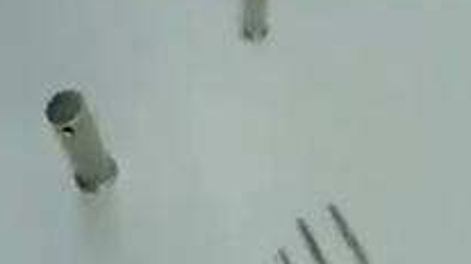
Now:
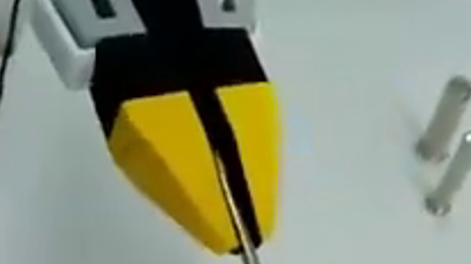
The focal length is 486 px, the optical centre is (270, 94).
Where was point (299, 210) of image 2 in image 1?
[117, 48]
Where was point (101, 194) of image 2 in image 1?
out of view
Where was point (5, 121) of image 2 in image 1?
out of view
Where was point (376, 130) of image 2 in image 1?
out of view
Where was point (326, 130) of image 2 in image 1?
out of view
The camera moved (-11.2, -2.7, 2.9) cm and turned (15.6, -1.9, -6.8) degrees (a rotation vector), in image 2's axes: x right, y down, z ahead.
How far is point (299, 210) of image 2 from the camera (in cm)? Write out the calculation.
Match in image 1: (117, 48)
Lens distortion: too large to triangulate
Estimated depth ≈ 29.2 cm
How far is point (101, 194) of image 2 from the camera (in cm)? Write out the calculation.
Match in image 1: out of view, so can't triangulate
Estimated depth ≈ 27.9 cm
